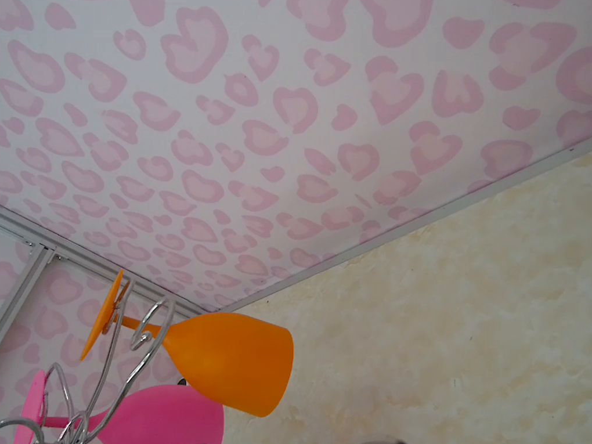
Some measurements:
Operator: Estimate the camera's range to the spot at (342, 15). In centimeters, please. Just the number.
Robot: 41.1
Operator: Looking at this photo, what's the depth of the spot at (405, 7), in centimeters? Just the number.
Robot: 39.4
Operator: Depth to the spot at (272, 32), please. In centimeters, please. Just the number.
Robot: 43.9
